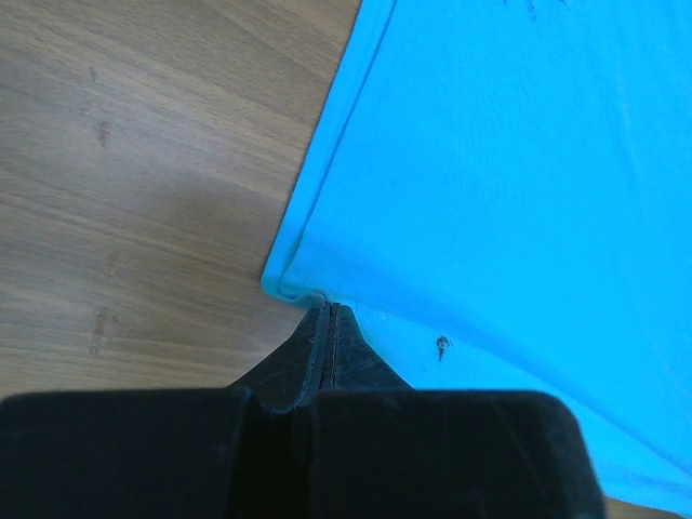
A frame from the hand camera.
From where the picture was taken, pixel (549,253) is about 297 millimeters away.
From where the picture was taken, pixel (666,351) is about 355 millimeters away.
From where the picture was taken, pixel (145,84) is about 193 millimeters away.
From where the picture was taken, pixel (360,253) is about 245 millimeters away.
From where the picture was taken, pixel (26,304) is about 189 millimeters away.
From where the picture was taken, pixel (617,31) is about 292 millimeters away.
The actual distance between pixel (549,253) and pixel (617,31) is close to 161 millimeters.
